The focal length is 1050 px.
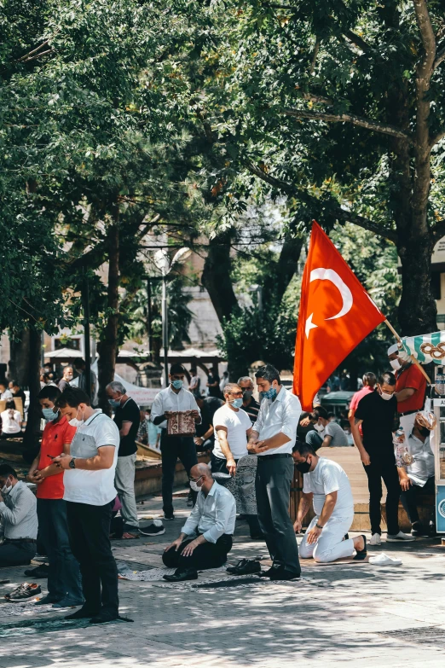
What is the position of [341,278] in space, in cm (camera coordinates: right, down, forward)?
(133, -62, 1180)

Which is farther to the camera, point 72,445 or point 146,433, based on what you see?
point 146,433

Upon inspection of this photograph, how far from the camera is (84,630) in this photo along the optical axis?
7.55 m

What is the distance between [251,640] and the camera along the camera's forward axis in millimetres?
7172

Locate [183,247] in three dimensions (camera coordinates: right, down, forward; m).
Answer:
(-0.82, -1.81, 22.16)

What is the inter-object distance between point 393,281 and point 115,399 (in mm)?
30764

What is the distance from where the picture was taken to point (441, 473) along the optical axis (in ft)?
37.0

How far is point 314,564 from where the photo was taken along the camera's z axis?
1021 cm

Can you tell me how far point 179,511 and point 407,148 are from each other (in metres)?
6.23

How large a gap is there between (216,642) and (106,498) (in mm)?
1407

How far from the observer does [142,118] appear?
15.8 meters

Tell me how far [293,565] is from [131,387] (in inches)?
611

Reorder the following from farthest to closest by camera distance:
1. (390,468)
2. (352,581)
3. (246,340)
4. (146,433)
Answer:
(246,340) → (146,433) → (390,468) → (352,581)

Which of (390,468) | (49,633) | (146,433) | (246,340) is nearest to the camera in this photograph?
(49,633)

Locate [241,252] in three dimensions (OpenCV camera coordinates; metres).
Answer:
(0.45, -1.91, 24.78)

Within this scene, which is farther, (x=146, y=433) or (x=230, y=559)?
(x=146, y=433)

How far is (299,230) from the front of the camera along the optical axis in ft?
53.9

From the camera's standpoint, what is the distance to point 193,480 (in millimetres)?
10055

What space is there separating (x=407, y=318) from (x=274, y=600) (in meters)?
7.43

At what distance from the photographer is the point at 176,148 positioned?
59.4 ft

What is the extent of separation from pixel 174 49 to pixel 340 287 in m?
6.69

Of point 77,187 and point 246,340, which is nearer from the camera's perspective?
point 77,187

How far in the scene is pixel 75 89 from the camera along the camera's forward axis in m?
12.2
